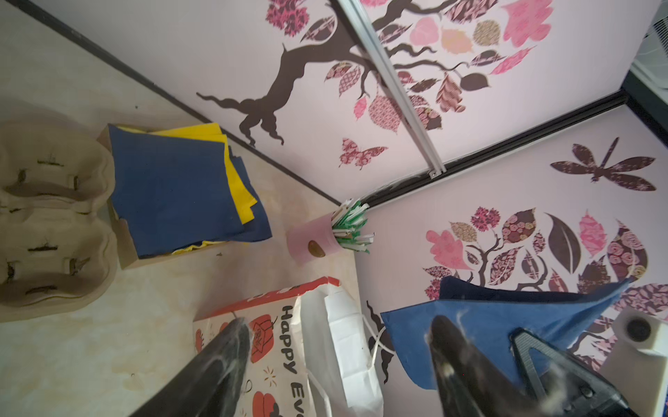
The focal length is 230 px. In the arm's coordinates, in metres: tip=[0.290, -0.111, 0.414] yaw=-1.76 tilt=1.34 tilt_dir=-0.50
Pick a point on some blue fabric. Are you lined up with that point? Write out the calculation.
Blue fabric: at (172, 200)
Spot straight below the gripper: (59, 393)
Error right in the image ≈ -0.009 m, after correcting for the viewing angle (in raw pixels, the point is right of the landing spot)
Error up in the image ≈ 0.242 m
Image right, in the arm's axes = (cos(yaw), sin(yaw)) = (cos(-1.76), sin(-1.76)) = (-0.188, -0.982)
Image up, in the arm's axes = (-sin(yaw), cos(yaw)) = (0.982, -0.188)
Move = error right * image right + error up * image up = -0.009 * (-0.188, -0.982) + 0.242 * (0.982, -0.188) = (0.239, -0.037) m
Goal = tip + move = (0.290, -0.111) + (0.239, -0.037) = (0.529, -0.148) m
Distance to move = sqrt(0.239^2 + (-0.037)^2) = 0.242 m
Lined up (within 0.02 m)? 0.242 >= 0.02, so no
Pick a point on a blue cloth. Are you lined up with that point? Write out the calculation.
Blue cloth: at (256, 232)
Spot straight below the gripper: (59, 393)
Error right in the image ≈ 0.143 m
Error up in the image ≈ 0.250 m
Image right, in the arm's axes = (cos(yaw), sin(yaw)) = (cos(-1.76), sin(-1.76)) = (-0.188, -0.982)
Image up, in the arm's axes = (-sin(yaw), cos(yaw)) = (0.982, -0.188)
Move = error right * image right + error up * image up = 0.143 * (-0.188, -0.982) + 0.250 * (0.982, -0.188) = (0.219, -0.187) m
Goal = tip + move = (0.290, -0.111) + (0.219, -0.187) = (0.509, -0.298) m
Distance to move = sqrt(0.219^2 + (-0.187)^2) = 0.288 m
Lined up (within 0.02 m)? 0.288 >= 0.02, so no
